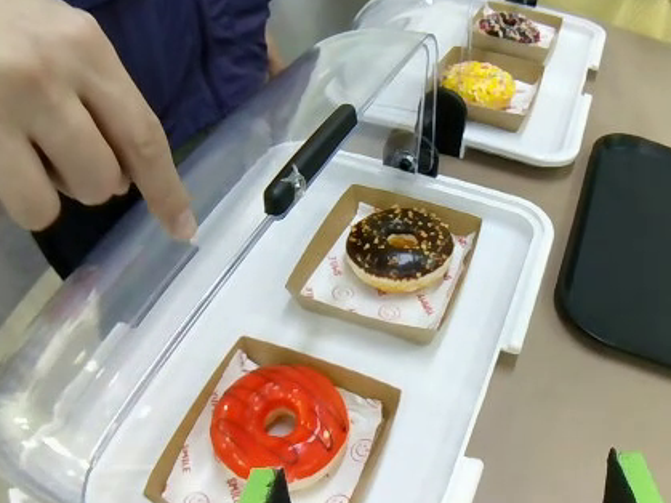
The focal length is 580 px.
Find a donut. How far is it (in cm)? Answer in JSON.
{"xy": [277, 393], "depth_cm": 38.9}
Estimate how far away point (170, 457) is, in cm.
36.8
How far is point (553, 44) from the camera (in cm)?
83.8
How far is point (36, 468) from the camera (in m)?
0.210
